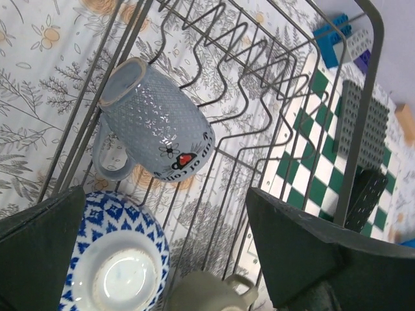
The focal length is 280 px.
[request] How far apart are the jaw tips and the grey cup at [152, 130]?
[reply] The gap is 61 millimetres.
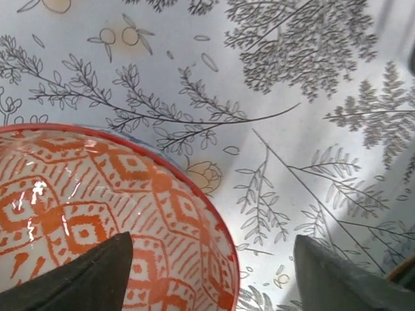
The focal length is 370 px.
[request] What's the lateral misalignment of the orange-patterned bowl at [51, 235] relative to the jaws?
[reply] Roughly 74 millimetres to the left for the orange-patterned bowl at [51, 235].
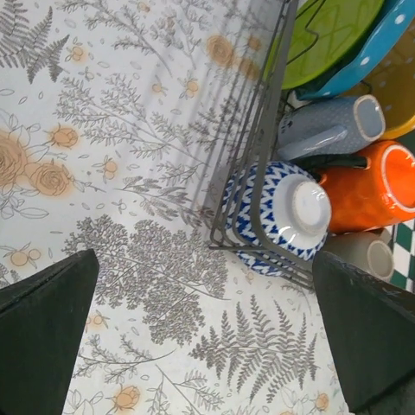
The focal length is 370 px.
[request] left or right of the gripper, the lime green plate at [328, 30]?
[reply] My answer: right.
